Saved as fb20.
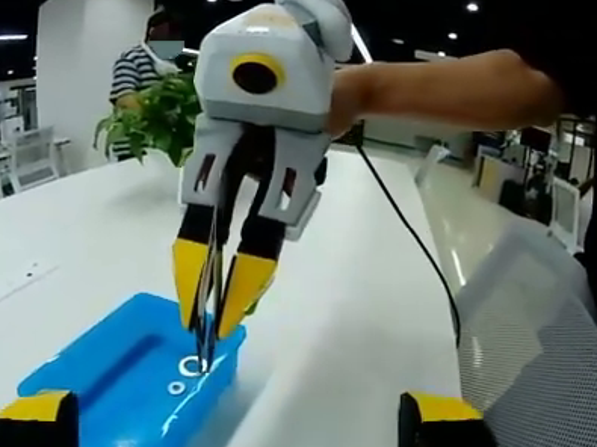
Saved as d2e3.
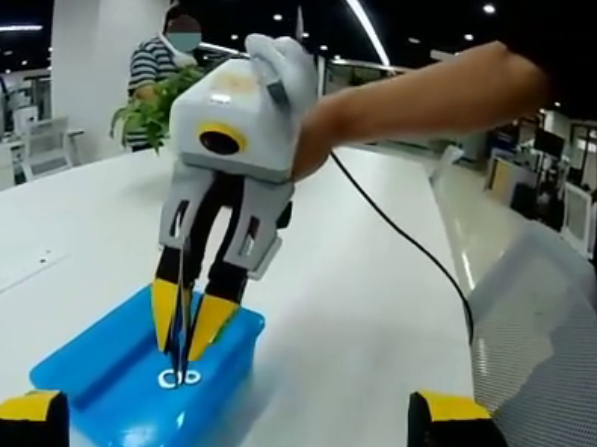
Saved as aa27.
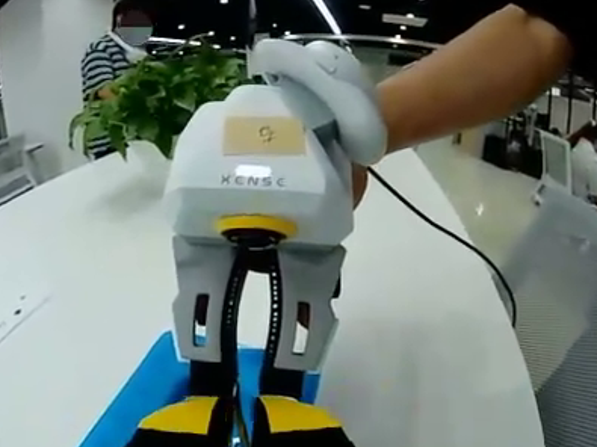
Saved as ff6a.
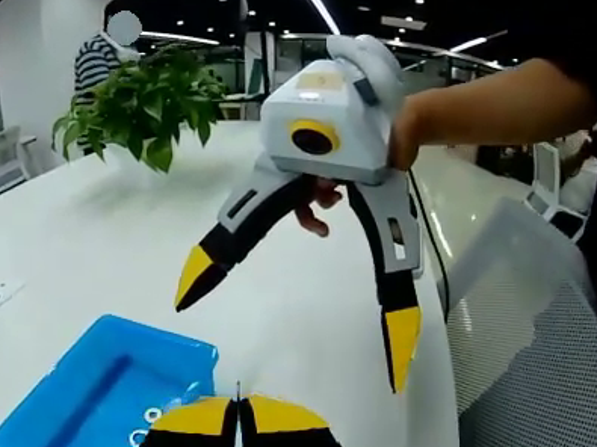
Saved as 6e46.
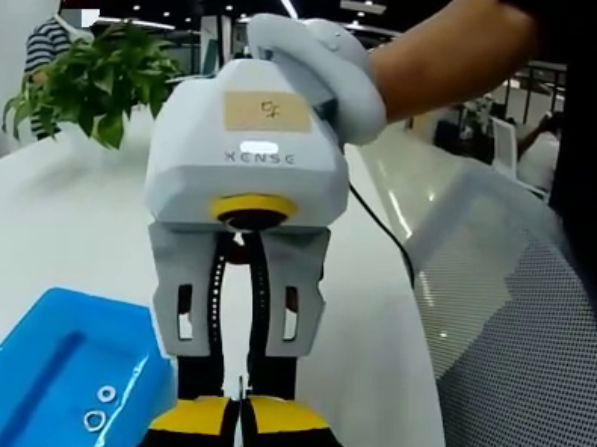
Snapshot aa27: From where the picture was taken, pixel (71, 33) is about 210.1 centimeters away.
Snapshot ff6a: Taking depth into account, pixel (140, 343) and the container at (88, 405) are 7.9 centimeters apart.
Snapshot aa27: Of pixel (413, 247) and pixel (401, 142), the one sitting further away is pixel (413, 247).
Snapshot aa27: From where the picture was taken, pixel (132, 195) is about 65.9 centimeters away.
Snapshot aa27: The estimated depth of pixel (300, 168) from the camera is 9.4 centimeters.
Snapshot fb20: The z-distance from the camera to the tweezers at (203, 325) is 16.1 centimeters.
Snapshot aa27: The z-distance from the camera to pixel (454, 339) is 29.3 centimeters.
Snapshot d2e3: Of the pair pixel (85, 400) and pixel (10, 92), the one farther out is pixel (10, 92).
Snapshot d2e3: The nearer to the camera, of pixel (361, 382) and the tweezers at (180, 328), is the tweezers at (180, 328).
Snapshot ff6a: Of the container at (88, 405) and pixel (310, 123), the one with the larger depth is the container at (88, 405).
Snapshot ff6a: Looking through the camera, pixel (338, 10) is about 476.1 centimeters away.
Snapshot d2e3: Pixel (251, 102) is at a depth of 15.2 centimeters.
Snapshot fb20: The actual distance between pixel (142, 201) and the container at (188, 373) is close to 57.3 centimeters.
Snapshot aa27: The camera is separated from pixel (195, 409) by 8.8 centimeters.
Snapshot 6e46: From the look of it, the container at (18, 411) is 13.9 centimeters from the camera.
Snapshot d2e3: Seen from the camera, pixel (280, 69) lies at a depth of 16.1 centimeters.
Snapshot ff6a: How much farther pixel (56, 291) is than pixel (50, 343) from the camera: 8.3 centimeters.
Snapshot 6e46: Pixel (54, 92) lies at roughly 47.6 centimeters from the camera.
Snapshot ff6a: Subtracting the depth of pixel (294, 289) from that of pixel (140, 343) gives -14.8 centimeters.
